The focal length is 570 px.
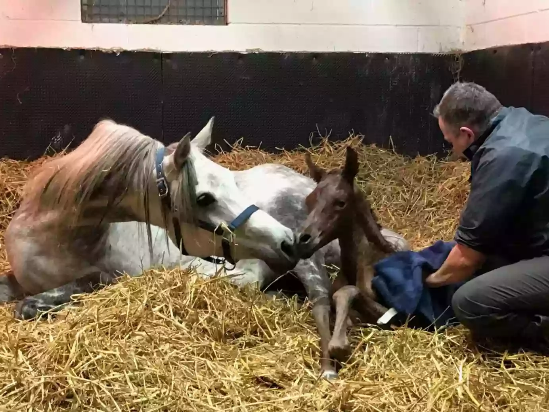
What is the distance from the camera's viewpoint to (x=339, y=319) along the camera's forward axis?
2.30m

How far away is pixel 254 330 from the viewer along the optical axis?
238cm

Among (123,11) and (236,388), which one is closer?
(236,388)

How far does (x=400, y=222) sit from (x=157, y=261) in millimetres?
1867

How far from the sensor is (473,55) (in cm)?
471

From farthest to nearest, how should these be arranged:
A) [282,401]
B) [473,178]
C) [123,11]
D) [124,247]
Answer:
[123,11], [124,247], [473,178], [282,401]

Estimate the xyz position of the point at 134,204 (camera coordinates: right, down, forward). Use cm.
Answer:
(-62, -1, 250)

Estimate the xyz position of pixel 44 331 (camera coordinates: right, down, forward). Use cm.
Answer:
(-91, 50, 221)

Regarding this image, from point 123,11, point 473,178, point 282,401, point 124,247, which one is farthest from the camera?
point 123,11

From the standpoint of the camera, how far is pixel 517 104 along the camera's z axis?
4.18m

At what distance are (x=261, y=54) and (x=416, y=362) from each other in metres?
3.06

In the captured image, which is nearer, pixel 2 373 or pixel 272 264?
pixel 2 373

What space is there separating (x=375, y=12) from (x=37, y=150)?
9.81 ft

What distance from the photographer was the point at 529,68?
407 cm

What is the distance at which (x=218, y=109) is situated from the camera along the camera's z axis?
453cm

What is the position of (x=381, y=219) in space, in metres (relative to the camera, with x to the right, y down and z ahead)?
(0.77, 0.10, 4.10)

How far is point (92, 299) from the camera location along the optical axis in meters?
2.38

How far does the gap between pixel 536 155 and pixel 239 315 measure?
131 cm

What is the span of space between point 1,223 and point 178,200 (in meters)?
2.08

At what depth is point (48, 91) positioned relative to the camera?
13.9ft

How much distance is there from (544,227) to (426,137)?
2863 millimetres

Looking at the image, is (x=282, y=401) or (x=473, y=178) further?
(x=473, y=178)

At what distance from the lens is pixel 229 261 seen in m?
2.58
